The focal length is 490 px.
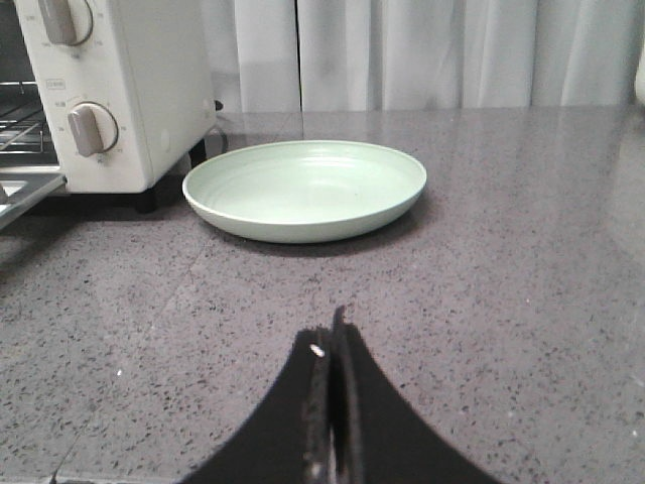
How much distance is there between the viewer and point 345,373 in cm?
9.0

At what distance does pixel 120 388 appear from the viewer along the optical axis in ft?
0.755

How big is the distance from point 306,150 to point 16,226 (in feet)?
0.850

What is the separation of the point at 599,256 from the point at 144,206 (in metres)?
0.338

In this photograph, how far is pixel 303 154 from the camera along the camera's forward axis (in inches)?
19.34

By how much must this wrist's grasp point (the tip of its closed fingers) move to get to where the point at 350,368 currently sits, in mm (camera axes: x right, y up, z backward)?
(3, 7, 25)

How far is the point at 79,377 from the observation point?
0.238 meters

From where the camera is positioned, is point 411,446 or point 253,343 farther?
point 253,343

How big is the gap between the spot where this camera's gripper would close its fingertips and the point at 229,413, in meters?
0.116

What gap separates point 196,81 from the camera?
0.489 m

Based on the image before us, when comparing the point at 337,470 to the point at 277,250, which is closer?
the point at 337,470

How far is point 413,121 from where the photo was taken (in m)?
0.677

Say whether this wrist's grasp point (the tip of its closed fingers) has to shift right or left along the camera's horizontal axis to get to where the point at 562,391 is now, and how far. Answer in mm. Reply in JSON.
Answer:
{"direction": "right", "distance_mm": 103}

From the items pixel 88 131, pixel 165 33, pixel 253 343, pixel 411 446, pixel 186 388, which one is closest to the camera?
pixel 411 446

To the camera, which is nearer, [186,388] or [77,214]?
[186,388]

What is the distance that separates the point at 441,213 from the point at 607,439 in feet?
0.730

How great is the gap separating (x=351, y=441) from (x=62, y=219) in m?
0.403

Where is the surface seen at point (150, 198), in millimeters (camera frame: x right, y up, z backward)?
(-138, 26, -408)

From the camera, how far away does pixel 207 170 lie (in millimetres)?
431

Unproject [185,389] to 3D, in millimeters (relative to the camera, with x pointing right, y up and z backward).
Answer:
(-61, -73, -228)

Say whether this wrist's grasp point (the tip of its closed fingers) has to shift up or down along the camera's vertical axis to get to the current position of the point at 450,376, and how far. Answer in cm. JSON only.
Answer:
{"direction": "down", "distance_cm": 3.5}

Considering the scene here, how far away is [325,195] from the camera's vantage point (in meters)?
0.433

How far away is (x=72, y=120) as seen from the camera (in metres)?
0.342

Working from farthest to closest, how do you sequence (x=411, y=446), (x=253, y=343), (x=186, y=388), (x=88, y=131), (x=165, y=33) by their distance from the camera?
(x=165, y=33) > (x=88, y=131) > (x=253, y=343) > (x=186, y=388) > (x=411, y=446)

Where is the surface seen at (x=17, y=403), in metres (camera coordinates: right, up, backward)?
(-0.135, -0.078, -0.224)

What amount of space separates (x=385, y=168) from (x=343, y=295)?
193mm

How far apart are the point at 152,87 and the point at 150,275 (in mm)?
156
